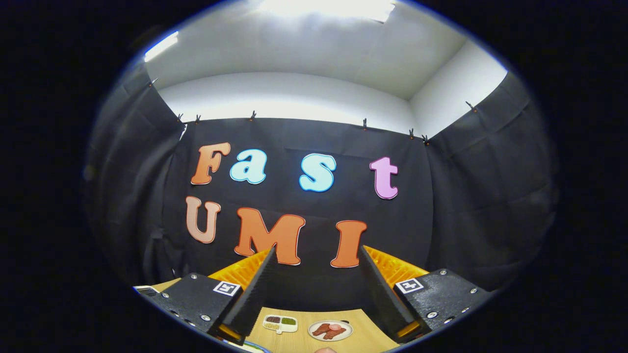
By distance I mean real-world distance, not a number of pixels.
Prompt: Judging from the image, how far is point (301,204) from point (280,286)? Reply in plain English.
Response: roughly 49.7 cm

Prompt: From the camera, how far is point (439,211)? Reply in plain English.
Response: The camera is 72.6 cm from point (439,211).

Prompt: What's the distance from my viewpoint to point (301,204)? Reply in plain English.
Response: Looks like 75.6 cm.

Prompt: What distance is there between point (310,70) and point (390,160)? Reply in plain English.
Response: Just about 200.0 cm.

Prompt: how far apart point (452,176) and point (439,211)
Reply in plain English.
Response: ~24.2 cm

